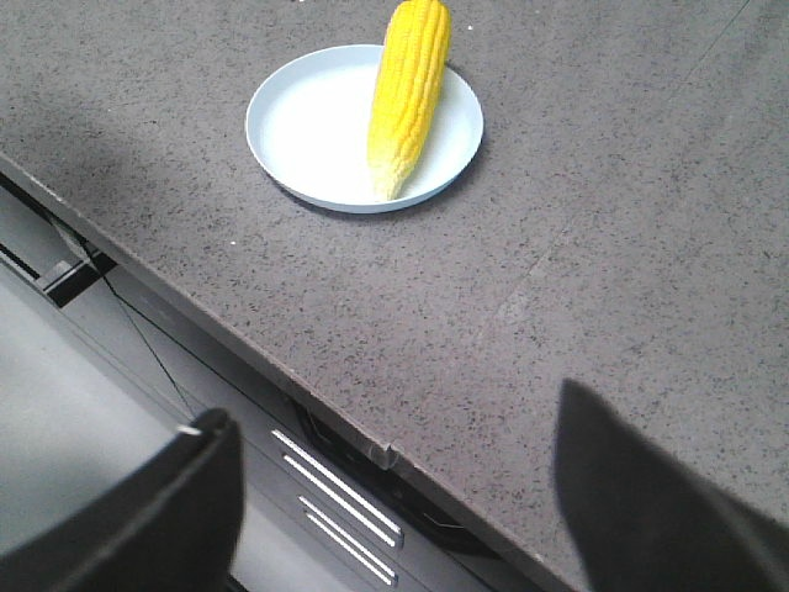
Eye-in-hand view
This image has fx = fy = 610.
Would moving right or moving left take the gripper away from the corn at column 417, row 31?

Left

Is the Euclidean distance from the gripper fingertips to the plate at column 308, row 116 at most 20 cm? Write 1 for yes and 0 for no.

0

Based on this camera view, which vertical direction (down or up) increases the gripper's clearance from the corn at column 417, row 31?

Down

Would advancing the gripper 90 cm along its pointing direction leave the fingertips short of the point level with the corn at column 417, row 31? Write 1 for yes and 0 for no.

0

